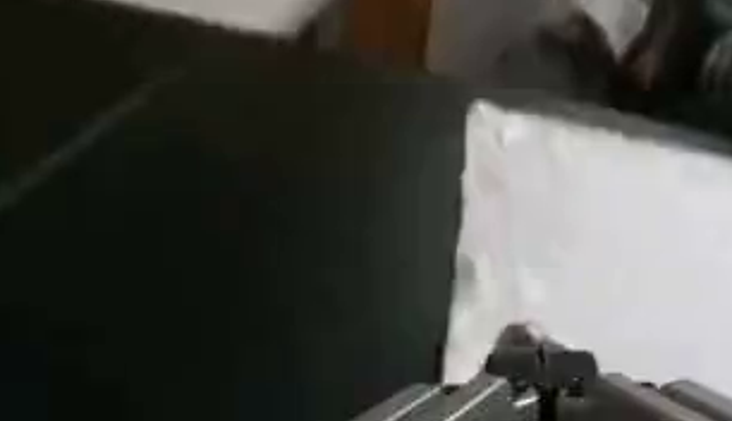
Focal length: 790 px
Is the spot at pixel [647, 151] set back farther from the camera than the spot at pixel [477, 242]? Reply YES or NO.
YES
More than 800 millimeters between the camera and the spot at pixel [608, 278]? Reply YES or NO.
NO
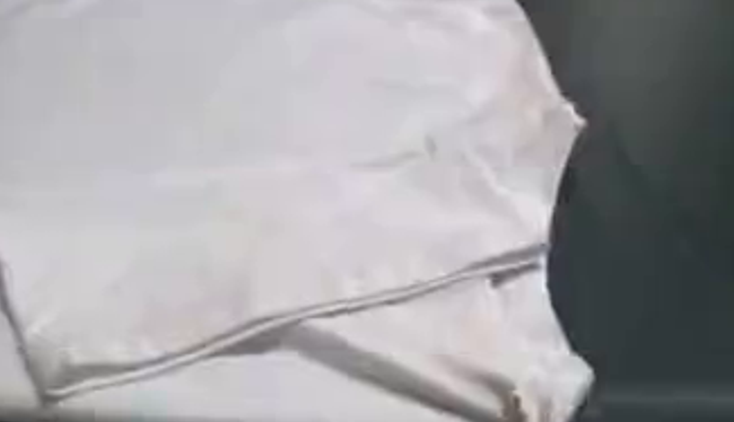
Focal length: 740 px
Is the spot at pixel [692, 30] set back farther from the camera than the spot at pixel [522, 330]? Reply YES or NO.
YES
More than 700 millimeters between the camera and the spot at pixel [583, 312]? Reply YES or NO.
NO
